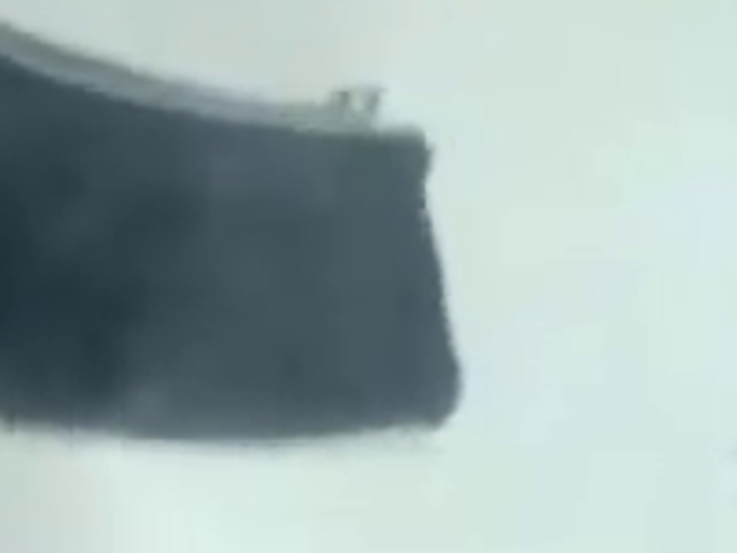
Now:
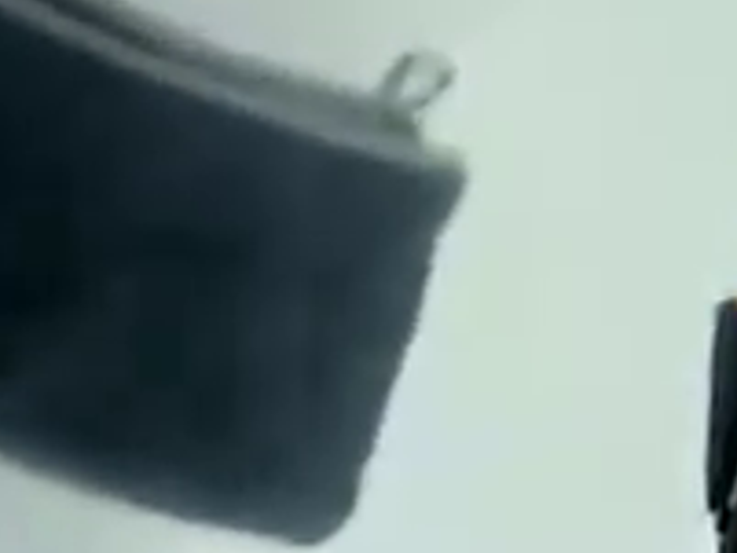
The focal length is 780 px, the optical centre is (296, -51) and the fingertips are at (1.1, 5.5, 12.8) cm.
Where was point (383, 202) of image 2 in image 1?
[381, 168]
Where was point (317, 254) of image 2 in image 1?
[340, 220]
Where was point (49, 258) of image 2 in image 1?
[111, 262]
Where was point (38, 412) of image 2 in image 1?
[144, 387]
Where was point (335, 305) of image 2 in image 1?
[374, 246]
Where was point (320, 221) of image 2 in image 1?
[344, 190]
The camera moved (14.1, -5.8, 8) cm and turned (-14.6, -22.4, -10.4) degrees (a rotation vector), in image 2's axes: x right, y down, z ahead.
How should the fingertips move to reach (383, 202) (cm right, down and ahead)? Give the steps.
In image 1: (381, 168)
Lens distortion: small
Corrected for the turn = (381, 168) rotated by (14.6, 22.4, 10.4) degrees = (682, 18)
Disparity in x = 682 − 383 = 299 px
Pixels from centre = 682 − 296 = 386 px
Depth = (focal length × move right − pixels from centre × move ahead) / disparity = (780 × 14.1 − 386 × 8) / 299 = (10998 − 3088) / 299 = 7910 / 299 = 26.5 cm
Right of the camera ≈ 3.1 cm
Down from the camera ≈ 9.0 cm
From the fingertips = (right, down, depth) − fingertips = (3.1, 9.0, 26.5) − (1.1, 5.5, 12.8) = (2.0, 3.5, 13.7) cm
Would the fingertips close on that exact spot? no
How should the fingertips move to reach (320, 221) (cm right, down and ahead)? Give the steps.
In image 1: (344, 190)
Lens distortion: small
Corrected for the turn = (344, 190) rotated by (14.6, 22.4, 10.4) degrees = (634, 29)
Disparity in x = 634 − 320 = 314 px
Pixels from centre = 634 − 296 = 338 px
Depth = (focal length × move right − pixels from centre × move ahead) / disparity = (780 × 14.1 − 338 × 8) / 314 = (10998 − 2704) / 314 = 8294 / 314 = 26.4 cm
Right of the camera ≈ 0.9 cm
Down from the camera ≈ 9.6 cm
From the fingertips = (right, down, depth) − fingertips = (0.9, 9.6, 26.4) − (1.1, 5.5, 12.8) = (-0.2, 4.1, 13.6) cm
Would the fingertips close on that exact spot? no
